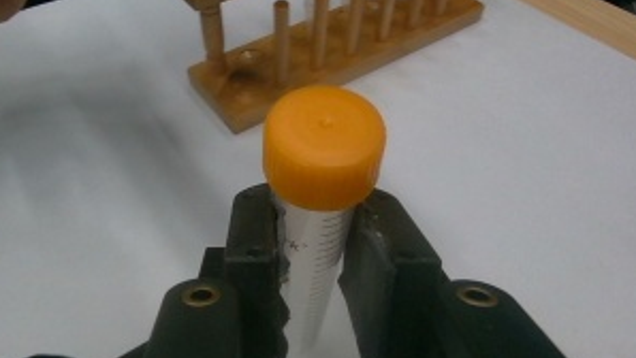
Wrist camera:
Q: Along the viewing direction, how far away is the spot at column 71, row 284? Give it in centimetres. Round it.
A: In this image, the depth of the spot at column 71, row 284 is roughly 23 centimetres.
Q: Depth difference? the spot at column 453, row 220 vs. the spot at column 73, row 320. Give it in centimetres. Round it.
A: The front-to-back separation from the spot at column 73, row 320 back to the spot at column 453, row 220 is 6 centimetres.
Q: Identify the one closer to the camera: the spot at column 252, row 324 or the spot at column 201, row 243.
A: Weighing the spot at column 252, row 324 against the spot at column 201, row 243 for camera distance, the nearer is the spot at column 252, row 324.
